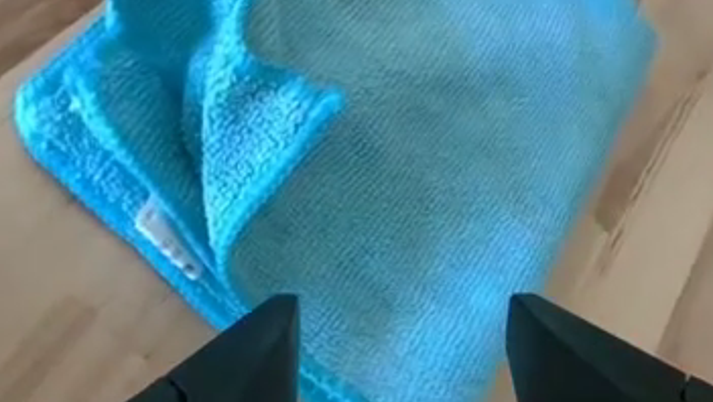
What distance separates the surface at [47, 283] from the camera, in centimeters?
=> It's about 15.1 centimeters away.
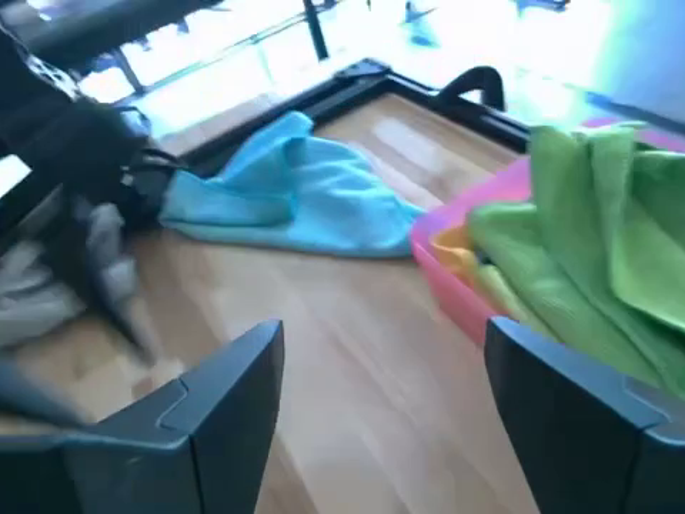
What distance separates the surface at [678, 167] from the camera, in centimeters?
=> It's about 25.0 centimeters away.
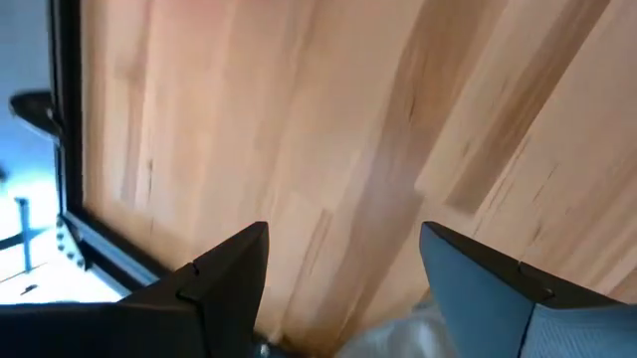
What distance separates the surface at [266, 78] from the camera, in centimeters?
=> It's about 24.7 centimeters away.
